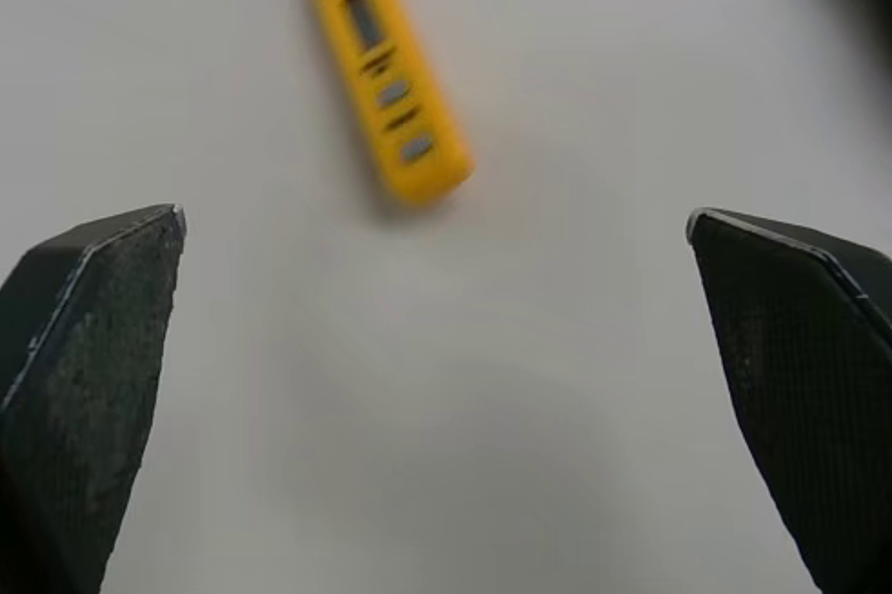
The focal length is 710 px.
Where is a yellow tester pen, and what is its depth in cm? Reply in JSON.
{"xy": [416, 142], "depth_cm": 13.9}
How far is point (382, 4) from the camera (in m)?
0.15
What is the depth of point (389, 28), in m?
0.15
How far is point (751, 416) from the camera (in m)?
0.08
